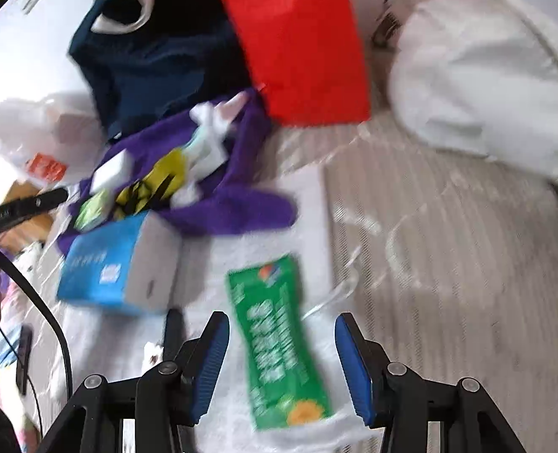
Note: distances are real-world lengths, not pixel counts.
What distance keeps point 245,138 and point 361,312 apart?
0.20 m

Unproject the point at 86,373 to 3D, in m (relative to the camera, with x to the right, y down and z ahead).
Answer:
(-0.231, 0.166, 0.206)

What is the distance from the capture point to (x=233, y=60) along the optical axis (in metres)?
0.30

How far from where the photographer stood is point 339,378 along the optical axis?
5.61 inches

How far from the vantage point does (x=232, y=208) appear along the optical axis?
0.712 feet

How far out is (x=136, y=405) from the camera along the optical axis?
5.1 cm

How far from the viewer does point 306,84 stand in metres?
0.24

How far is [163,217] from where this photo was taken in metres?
0.23

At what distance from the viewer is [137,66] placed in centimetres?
36.4

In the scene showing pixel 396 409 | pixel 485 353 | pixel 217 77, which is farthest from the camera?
pixel 217 77

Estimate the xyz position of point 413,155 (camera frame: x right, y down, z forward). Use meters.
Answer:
(0.130, -0.072, 0.223)

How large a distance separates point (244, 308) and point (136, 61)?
0.39 m

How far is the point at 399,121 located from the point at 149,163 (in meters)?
0.36

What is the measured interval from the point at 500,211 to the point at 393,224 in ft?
0.34

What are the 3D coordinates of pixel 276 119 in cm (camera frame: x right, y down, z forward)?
(-0.3, -12.7, 29.1)

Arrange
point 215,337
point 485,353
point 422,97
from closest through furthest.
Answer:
1. point 215,337
2. point 485,353
3. point 422,97

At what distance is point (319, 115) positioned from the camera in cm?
26.9

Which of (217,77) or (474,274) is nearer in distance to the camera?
(474,274)

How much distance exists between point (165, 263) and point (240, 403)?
0.14 metres

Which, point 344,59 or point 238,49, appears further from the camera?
point 238,49

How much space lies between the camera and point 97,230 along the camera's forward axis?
233mm

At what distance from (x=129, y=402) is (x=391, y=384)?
3.27 inches

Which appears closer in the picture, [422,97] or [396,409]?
[396,409]
